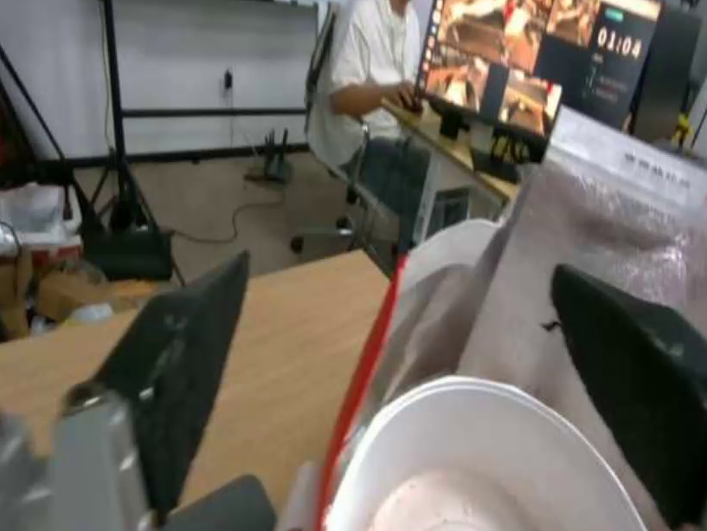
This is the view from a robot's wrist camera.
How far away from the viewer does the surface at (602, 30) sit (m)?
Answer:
I'd estimate 1.16 m.
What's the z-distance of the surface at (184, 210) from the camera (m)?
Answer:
2.44 m.
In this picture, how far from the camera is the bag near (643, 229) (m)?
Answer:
The camera is 0.33 m from the bag near (643, 229).
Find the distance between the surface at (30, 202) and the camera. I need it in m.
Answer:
Roughly 1.50 m.
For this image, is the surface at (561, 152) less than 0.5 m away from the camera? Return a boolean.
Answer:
True
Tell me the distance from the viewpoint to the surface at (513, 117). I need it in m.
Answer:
1.25 m from the camera.
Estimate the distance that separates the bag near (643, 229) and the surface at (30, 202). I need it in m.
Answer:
Approximately 1.80 m.
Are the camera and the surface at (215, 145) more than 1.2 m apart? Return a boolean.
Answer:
True
